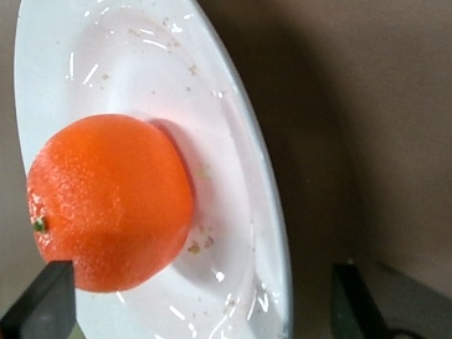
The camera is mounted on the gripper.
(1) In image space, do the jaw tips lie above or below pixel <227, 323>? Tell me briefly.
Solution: In the image, the jaw tips are above pixel <227, 323>.
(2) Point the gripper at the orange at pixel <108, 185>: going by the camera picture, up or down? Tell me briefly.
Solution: Up, toward the orange at pixel <108, 185>.
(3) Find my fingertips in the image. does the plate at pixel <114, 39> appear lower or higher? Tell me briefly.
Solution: The plate at pixel <114, 39> is higher in the image.
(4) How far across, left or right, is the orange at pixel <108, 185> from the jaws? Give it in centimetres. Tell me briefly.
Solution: 3.8 centimetres left.
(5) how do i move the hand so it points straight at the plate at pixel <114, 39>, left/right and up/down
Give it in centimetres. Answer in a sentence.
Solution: That's 4.7 centimetres left and 8.2 centimetres up.
